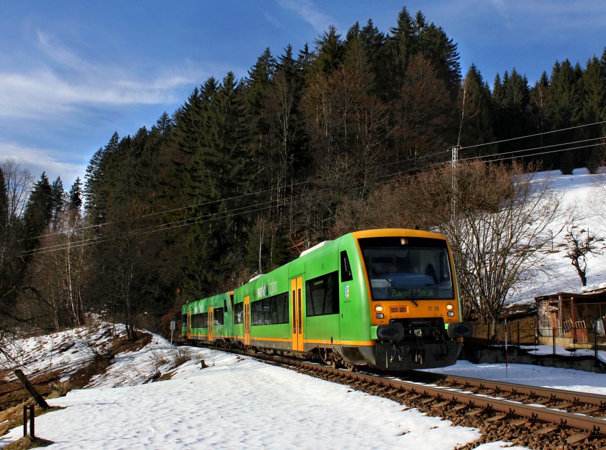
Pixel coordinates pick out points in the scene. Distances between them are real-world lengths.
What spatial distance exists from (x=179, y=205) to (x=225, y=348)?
25837 millimetres

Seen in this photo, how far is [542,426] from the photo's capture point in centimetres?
621

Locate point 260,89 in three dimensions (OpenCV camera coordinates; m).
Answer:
(-4.50, -14.25, 53.94)

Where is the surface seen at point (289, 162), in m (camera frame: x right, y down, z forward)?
(-1.28, -5.75, 47.34)

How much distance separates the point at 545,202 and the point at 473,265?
25.4 feet

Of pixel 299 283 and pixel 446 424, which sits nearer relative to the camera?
pixel 446 424

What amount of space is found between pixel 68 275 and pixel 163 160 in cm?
1919

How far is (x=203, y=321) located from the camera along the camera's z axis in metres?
32.8

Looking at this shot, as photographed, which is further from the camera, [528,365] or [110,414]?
[528,365]

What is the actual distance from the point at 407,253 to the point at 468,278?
40.7 feet

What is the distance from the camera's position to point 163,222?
172 ft

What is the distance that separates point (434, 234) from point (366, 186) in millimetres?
22912

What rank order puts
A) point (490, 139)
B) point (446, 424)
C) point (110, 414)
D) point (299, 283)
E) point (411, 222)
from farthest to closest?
point (490, 139)
point (411, 222)
point (299, 283)
point (110, 414)
point (446, 424)

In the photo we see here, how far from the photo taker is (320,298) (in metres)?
13.0

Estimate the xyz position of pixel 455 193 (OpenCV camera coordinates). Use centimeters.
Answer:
(660, -137, 2228)

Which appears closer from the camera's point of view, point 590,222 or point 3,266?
point 3,266

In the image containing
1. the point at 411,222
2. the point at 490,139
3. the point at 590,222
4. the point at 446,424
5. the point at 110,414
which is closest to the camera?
the point at 446,424

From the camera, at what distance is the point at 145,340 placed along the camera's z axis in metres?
32.9

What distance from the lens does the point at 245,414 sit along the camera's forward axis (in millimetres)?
8938

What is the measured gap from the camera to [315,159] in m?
43.8

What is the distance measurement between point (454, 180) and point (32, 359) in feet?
99.9

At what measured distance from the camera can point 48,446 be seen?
7.70 m

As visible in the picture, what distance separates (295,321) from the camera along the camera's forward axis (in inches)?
596
